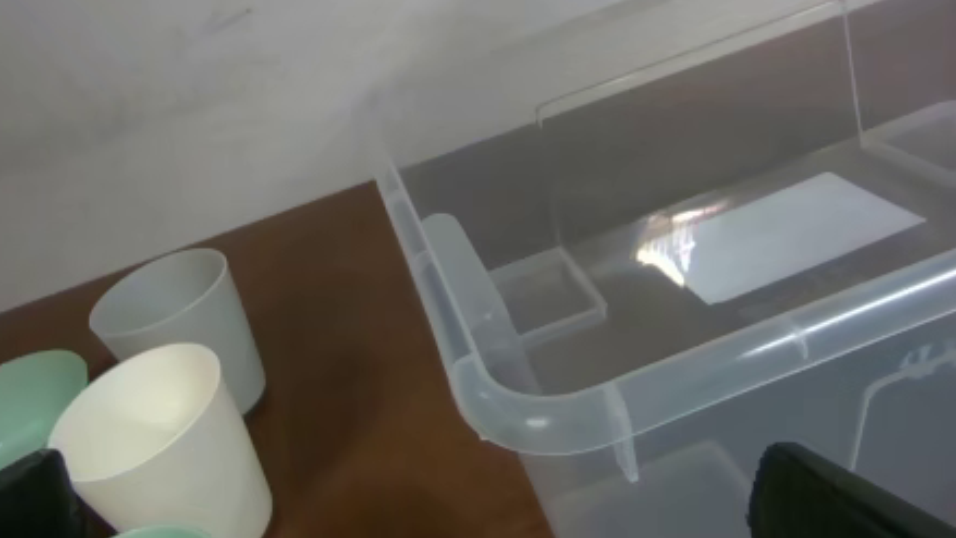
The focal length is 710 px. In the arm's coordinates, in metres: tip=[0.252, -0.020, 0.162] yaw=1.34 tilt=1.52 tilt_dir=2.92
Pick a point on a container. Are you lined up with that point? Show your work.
Container: pixel (752, 199)
Going straight down, the gripper lands: below the image
Offset right in the image ≈ 0.161 m
Offset up in the image ≈ 0.318 m
Image right, in the arm's axes = (cos(yaw), sin(yaw)) = (cos(1.34), sin(1.34)) = (0.229, 0.973)
Image up, in the arm's axes = (-sin(yaw), cos(yaw)) = (-0.973, 0.229)
Move = offset right × image right + offset up × image up = 0.161 × (0.229, 0.973) + 0.318 × (-0.973, 0.229) = (-0.273, 0.229) m
Target = tip + move = (0.252, -0.020) + (-0.273, 0.229) = (-0.021, 0.209) m
Length of the move = √((-0.273)² + 0.229²) = 0.356 m
Lined up (within 0.02 m)? 0.356 ≥ 0.02, so no
